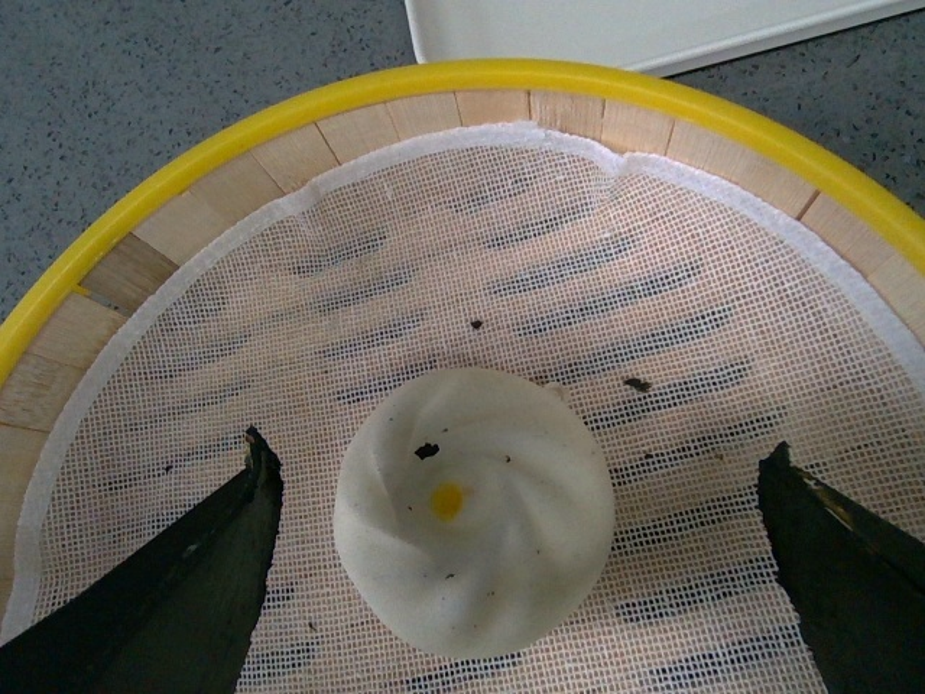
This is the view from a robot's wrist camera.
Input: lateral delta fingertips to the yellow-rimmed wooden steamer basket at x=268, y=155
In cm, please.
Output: 5.6 centimeters left.
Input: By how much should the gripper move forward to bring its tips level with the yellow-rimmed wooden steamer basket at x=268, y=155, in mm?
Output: Roughly 69 millimeters ahead of the tips.
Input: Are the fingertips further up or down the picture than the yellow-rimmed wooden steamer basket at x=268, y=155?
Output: The fingertips are further down in the picture.
